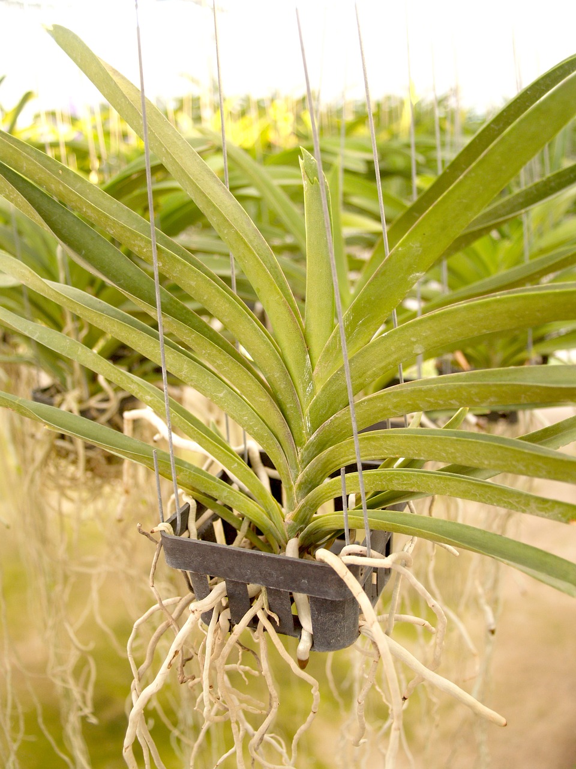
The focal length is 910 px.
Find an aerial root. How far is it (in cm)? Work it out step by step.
Location: (393, 645)
Endpoints: (324, 550), (499, 725)
Size in the image = √((499 − 324)² + (725 − 550)²) = 247 px
Actual size ≈ 11.6 cm
Distance = focal length × actual size / size in the image = 910 × 11.6 / 247 = 42.7 cm
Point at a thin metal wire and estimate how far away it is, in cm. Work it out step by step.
Location: (338, 293)
Endpoints: (296, 12), (369, 554)
Size in the image = √((369 − 296)² + (554 − 12)²) = 547 px
Actual size ≈ 25.3 cm
Distance = focal length × actual size / size in the image = 910 × 25.3 / 547 = 42.1 cm
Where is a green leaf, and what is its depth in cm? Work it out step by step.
Location: (208, 203)
Endpoints: (57, 25), (309, 392)
Size in the image = √((309 − 57)² + (392 − 25)²) = 445 px
Actual size ≈ 24.0 cm
Distance = focal length × actual size / size in the image = 910 × 24.0 / 445 = 49.1 cm
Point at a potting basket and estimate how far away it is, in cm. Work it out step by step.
Location: (276, 581)
Endpoints: (164, 548), (373, 604)
Size in the image = √((373 − 164)² + (604 − 548)²) = 216 px
Actual size ≈ 11.0 cm
Distance = focal length × actual size / size in the image = 910 × 11.0 / 216 = 46.3 cm
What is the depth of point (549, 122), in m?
0.40
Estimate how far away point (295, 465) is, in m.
0.52
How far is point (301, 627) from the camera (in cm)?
48.8
